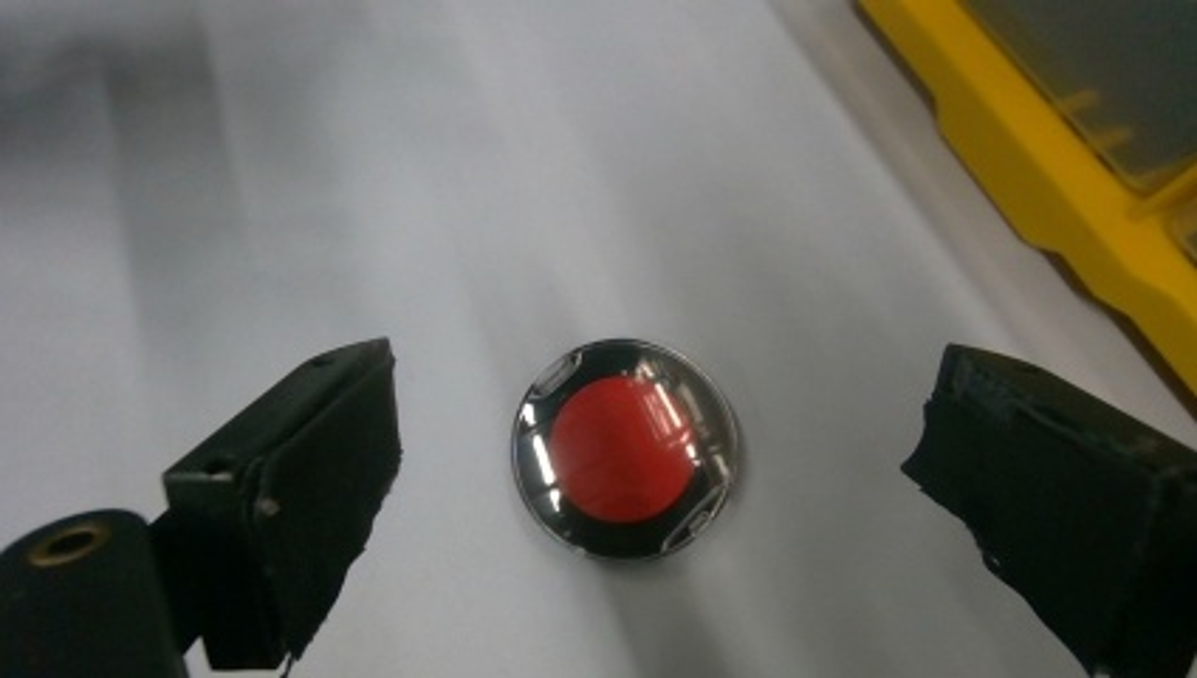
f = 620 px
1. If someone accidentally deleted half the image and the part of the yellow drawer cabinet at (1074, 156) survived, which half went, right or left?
Left
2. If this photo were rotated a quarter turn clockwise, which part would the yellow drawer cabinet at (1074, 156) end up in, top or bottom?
Bottom
